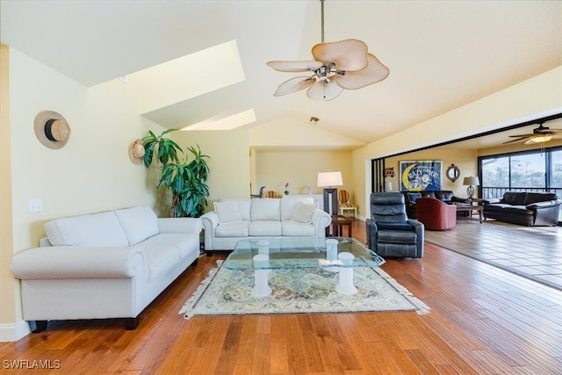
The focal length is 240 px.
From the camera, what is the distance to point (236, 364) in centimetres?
157

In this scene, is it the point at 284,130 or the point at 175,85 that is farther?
the point at 284,130

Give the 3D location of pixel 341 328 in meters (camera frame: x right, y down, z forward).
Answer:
(0.48, 1.14, 1.94)

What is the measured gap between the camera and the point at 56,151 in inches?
90.0

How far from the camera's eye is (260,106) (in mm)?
5258

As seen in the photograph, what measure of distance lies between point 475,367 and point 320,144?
19.9 feet

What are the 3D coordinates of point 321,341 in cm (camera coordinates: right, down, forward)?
(30, 115, 179)

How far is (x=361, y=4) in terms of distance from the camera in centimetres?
244

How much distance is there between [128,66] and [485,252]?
5566 mm

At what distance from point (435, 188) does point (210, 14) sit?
8571 millimetres

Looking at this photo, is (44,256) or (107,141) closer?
(44,256)

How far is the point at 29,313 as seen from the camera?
1905mm

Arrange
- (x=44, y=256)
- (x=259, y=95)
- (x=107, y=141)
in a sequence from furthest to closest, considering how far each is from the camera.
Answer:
(x=259, y=95), (x=107, y=141), (x=44, y=256)

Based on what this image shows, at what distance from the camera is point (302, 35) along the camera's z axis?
10.3 ft

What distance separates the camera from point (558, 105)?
7.88 feet

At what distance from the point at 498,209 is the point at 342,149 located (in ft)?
15.0

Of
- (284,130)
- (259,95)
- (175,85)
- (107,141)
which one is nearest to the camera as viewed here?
(107,141)

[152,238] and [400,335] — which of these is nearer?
[400,335]

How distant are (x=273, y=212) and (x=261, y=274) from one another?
6.59 feet

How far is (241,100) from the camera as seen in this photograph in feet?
14.8

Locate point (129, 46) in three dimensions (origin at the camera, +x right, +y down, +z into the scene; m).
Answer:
(-1.43, -1.34, 2.28)

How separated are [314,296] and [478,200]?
6941 millimetres

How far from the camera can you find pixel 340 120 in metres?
5.94
